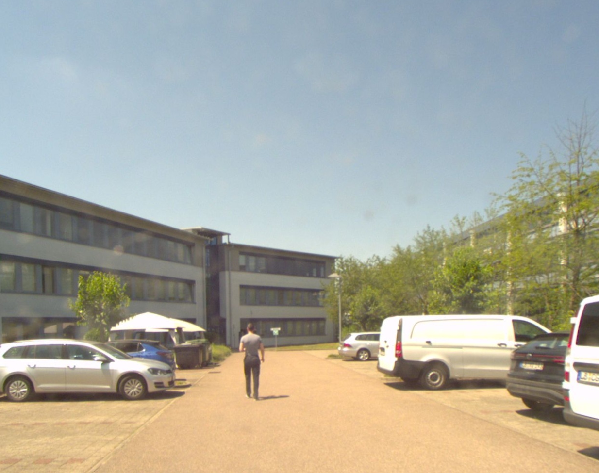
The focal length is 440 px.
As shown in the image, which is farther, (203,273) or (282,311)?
(282,311)

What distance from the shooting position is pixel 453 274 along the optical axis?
13.8 meters

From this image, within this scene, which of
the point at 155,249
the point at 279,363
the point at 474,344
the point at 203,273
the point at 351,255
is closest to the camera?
the point at 474,344

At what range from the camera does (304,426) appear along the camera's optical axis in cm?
724

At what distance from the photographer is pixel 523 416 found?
7841 millimetres

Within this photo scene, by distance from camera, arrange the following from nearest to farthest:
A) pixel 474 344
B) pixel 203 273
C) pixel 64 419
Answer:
1. pixel 64 419
2. pixel 474 344
3. pixel 203 273

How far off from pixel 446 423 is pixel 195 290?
32105 millimetres

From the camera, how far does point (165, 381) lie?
33.3 feet

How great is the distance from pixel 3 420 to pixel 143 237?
25074 millimetres

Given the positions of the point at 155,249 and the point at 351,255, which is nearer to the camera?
the point at 155,249

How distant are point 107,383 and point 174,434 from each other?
3.72 m

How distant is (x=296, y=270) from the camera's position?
47.8 metres

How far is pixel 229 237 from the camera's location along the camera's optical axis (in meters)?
42.0

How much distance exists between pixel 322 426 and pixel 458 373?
16.1ft

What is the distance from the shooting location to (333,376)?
15305mm

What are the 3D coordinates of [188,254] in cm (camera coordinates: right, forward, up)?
(-939, 3711, -150)

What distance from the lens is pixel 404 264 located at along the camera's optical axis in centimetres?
3303

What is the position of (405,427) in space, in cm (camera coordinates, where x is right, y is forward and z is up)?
(179, 707, -318)

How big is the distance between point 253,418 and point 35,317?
19970mm

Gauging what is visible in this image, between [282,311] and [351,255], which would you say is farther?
[282,311]

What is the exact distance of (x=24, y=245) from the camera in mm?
23021

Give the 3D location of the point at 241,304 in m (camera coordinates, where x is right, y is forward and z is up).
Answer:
(-5.68, 41.86, -6.45)

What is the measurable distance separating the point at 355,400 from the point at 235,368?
413 inches
